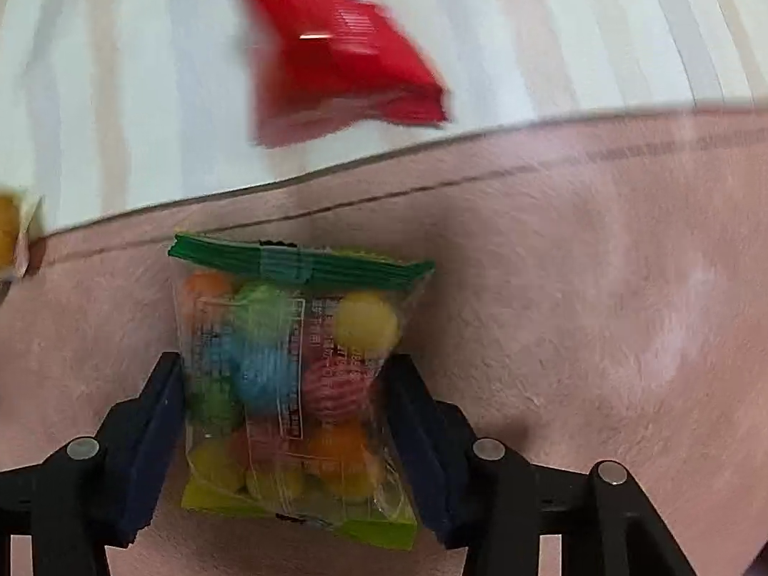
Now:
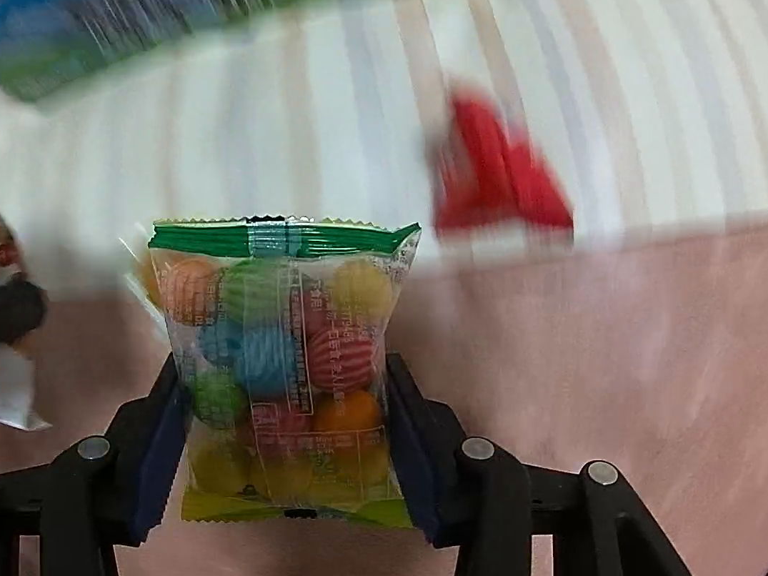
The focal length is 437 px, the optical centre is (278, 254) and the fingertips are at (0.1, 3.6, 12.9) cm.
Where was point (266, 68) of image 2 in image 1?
out of view
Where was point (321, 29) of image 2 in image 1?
out of view
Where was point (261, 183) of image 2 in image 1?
[65, 117]
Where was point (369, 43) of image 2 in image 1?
out of view
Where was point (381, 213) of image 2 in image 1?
[193, 131]
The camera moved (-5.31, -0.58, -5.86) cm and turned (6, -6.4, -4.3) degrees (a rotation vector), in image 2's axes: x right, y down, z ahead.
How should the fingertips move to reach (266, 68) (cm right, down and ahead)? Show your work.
In image 1: out of view, so can't triangulate
Depth ≈ 23.1 cm
Right of the camera ≈ -0.7 cm
Down from the camera ≈ -10.5 cm
Offset = (right, down, depth) − fingertips = (-0.7, -10.5, 23.1) − (0.1, 3.6, 12.9) = (-0.8, -14.1, 10.2) cm
Would closing now pinch that exact spot? no
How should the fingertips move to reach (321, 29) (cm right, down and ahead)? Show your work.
In image 1: out of view, so can't triangulate
Depth ≈ 22.2 cm
Right of the camera ≈ 2.4 cm
Down from the camera ≈ -12.7 cm
Offset = (right, down, depth) − fingertips = (2.4, -12.7, 22.2) − (0.1, 3.6, 12.9) = (2.3, -16.3, 9.3) cm
Would closing now pinch that exact spot? no
